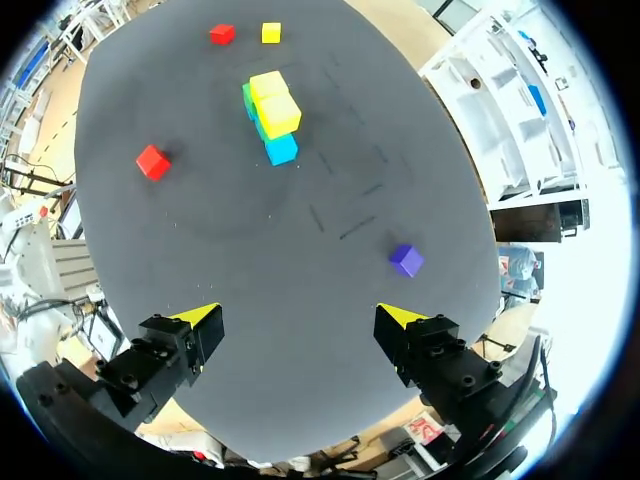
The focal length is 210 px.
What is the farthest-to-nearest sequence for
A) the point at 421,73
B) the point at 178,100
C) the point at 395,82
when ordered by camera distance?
the point at 421,73 > the point at 395,82 > the point at 178,100

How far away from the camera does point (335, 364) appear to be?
25.9 cm

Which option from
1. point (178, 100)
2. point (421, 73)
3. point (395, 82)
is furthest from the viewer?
point (421, 73)

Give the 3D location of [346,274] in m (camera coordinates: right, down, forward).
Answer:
(0.050, 0.052, 0.261)

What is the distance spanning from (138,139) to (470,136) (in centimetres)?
166.6

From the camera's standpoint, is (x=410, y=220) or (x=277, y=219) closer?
(x=277, y=219)

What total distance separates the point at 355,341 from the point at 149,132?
42.2 cm

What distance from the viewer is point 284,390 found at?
24.8cm

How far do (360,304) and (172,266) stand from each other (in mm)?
249

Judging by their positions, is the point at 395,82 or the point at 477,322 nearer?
the point at 395,82

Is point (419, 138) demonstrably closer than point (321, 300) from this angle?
No

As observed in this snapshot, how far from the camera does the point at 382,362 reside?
271 mm

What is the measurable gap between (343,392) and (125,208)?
42.4cm

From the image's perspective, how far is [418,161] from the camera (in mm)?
282

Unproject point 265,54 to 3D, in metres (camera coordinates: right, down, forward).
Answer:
(-0.067, -0.288, 0.244)

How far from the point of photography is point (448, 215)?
0.291 m

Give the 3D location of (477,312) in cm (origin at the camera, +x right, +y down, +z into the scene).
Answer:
(35.2, 16.4, 30.8)

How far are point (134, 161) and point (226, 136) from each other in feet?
0.480

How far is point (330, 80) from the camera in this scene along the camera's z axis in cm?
26.1

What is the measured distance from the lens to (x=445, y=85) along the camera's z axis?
95.9 cm

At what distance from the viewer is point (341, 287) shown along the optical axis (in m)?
0.260

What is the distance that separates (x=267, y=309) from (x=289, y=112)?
0.217 meters

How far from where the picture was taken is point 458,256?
295 mm
